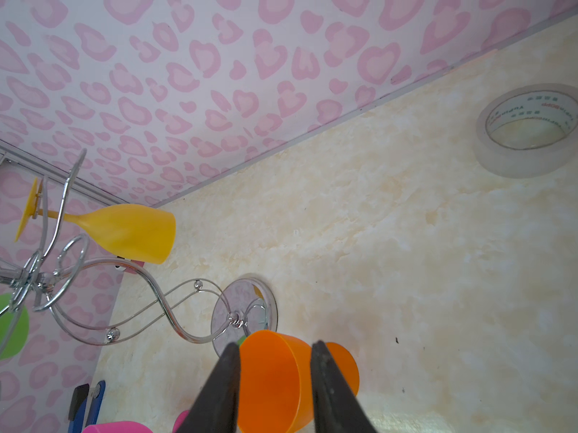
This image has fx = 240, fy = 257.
Input: Distance of pixel (307, 287) relative to pixel (147, 295)? (in cm)
Output: Approximately 49.0 centimetres.
Input: Is pixel (244, 361) nearer the camera than pixel (169, 191), or is it the reverse?
Output: Pixel (244, 361).
Input: Let me know how far beyond pixel (559, 378) pixel (242, 106) sits along the viewing direction. (in cm)
Output: Approximately 28.4 centimetres.
Input: Tell me how far into the scene pixel (307, 287) sits, measured from the camera. (in cm)
Output: Approximately 41.8 centimetres.
Input: Let me check the distance from pixel (169, 191) to pixel (244, 361). (in cm)
Output: Approximately 70.3 centimetres.
Input: How far away from the viewer does pixel (147, 295) sit? (in cm)
Output: Approximately 64.5 centimetres.
Input: How far does pixel (116, 278) lie from the point of view of this shot? (in cm)
Output: Approximately 80.7 centimetres.
